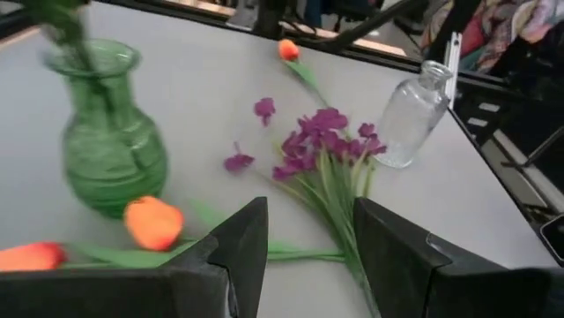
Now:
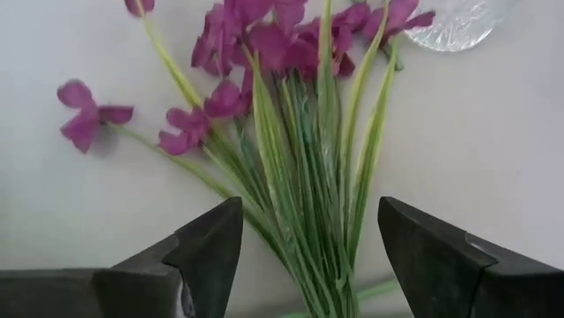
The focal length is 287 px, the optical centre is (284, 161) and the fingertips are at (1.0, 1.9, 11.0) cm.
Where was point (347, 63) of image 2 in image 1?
[351, 161]
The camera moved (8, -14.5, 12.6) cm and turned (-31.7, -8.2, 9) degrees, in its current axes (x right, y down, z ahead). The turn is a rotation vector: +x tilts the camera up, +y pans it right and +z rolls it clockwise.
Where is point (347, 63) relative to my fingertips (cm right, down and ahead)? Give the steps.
Match in image 1: (351, 161)
Lens distortion: small
Corrected for the turn = (351, 161) rotated by (31.7, 8.2, -9) degrees = (399, -39)
Parallax in y = -39 - 63 = -102 px
Pixels from centre = -39 - 161 = -200 px
Depth = (focal length * move down - pixels from centre * move ahead) / parallax = (287 * (-14.5) - (-200) * 12.6) / (-102) = (-4161.5 - (-2520)) / (-102) = -1641.5 / (-102) = 16.1 cm
Right of the camera = (x - centre x) * depth / focal length = (347 - 284) * 16.1 / 287 = 3.5 cm
Down from the camera = (y - centre y) * depth / focal length = (63 - 161) * 16.1 / 287 = -5.5 cm
Offset = (right, down, depth) - fingertips = (3.5, -5.5, 16.1) - (1.0, 1.9, 11.0) = (2.5, -7.4, 5.1) cm
Between the fingers? no
